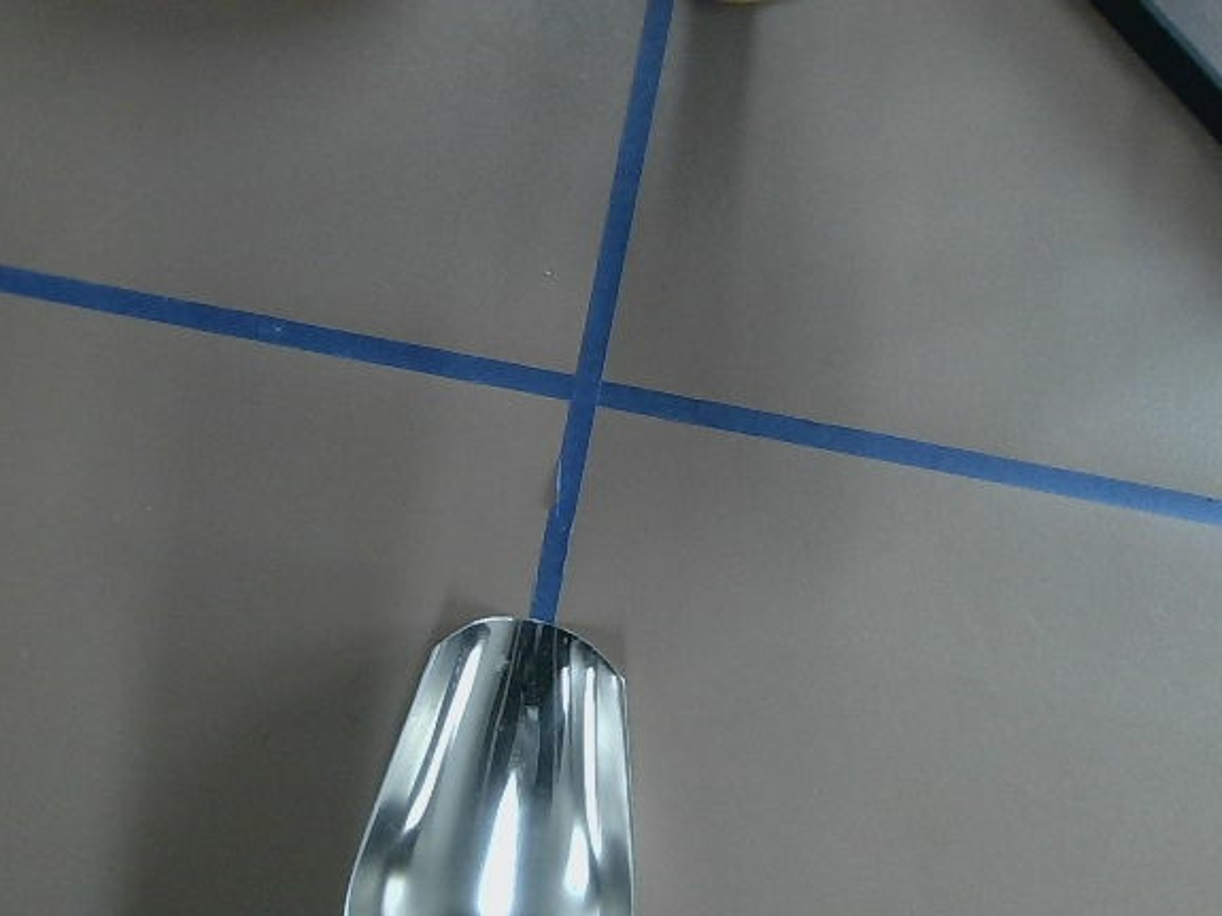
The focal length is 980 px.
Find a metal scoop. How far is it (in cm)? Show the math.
Position in the image: (487, 912)
Endpoints: (372, 818), (630, 818)
Apparent size = 630 - 372 = 258 px
Real size ≈ 9.1 cm
Depth = focal length · real size / apparent size = 980 · 9.1 / 258 = 34.6 cm
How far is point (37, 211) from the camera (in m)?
0.367
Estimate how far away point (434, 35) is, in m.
0.374
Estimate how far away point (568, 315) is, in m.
0.373
